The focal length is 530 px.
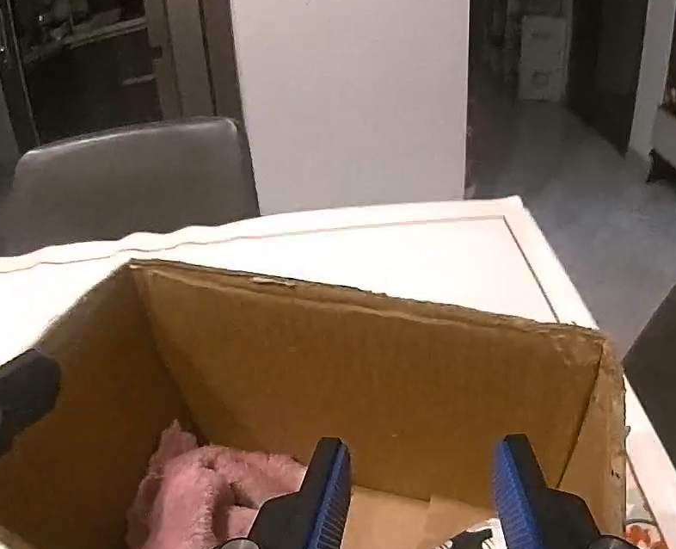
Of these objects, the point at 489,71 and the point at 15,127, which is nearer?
the point at 15,127

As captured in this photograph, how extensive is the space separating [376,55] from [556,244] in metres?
1.018

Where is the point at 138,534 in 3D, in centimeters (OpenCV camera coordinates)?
(-11.3, 13.7, 25.0)

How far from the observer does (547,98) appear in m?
3.180

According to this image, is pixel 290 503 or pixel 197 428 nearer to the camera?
pixel 290 503

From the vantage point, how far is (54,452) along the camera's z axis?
0.689ft

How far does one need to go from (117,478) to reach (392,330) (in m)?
0.170

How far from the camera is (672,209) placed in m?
1.987

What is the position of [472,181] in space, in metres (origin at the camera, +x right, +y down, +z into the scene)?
(0.594, -0.420, 2.304)

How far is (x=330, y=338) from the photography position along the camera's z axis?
0.743 ft

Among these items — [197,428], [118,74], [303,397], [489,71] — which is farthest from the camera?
[489,71]

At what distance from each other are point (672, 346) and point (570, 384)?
0.267 meters

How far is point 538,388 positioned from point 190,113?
1.514 meters

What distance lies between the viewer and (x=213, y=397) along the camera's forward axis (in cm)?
29.0

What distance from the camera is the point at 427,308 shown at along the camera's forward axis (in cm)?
20.3

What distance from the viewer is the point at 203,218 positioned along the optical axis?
24.14 inches

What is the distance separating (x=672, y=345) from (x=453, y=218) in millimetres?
268

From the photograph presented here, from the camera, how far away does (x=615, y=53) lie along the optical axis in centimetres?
243.7

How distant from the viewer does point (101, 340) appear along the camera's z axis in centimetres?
24.3

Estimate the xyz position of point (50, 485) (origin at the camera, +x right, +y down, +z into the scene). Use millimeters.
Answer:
(-136, 92, 205)

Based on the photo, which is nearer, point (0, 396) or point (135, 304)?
point (0, 396)

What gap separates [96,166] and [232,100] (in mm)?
786

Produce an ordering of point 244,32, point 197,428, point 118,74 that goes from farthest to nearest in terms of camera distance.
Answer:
1. point 118,74
2. point 244,32
3. point 197,428
